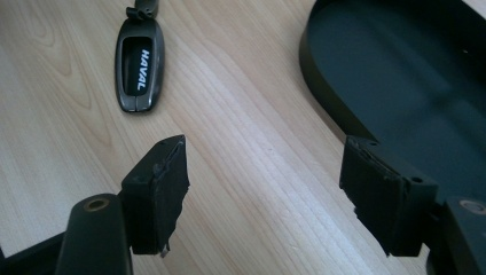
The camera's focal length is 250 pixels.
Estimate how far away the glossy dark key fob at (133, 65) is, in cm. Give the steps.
Physical span ≈ 3.9 cm
Endpoints: (116, 65), (163, 65)
Apparent span = 163 - 116 = 47 px
Distance from the camera = focal length · physical span / apparent span = 250 · 3.9 / 47 = 20.7 cm
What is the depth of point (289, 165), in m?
0.20
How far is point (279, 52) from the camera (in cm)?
23.4
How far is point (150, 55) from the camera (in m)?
0.21
